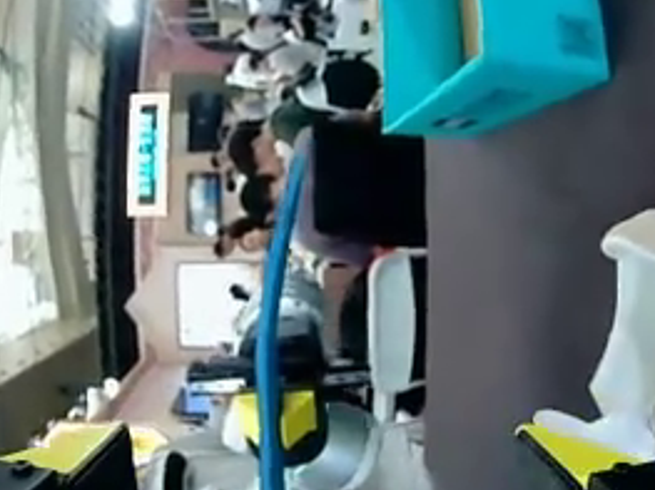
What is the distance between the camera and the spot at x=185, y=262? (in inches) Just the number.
289

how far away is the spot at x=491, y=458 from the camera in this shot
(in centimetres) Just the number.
72

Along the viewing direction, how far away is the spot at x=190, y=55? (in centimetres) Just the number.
679

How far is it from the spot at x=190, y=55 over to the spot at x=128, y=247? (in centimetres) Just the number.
294

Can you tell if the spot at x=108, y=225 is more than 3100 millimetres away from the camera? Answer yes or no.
Yes

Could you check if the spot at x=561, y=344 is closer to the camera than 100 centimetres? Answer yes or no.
Yes

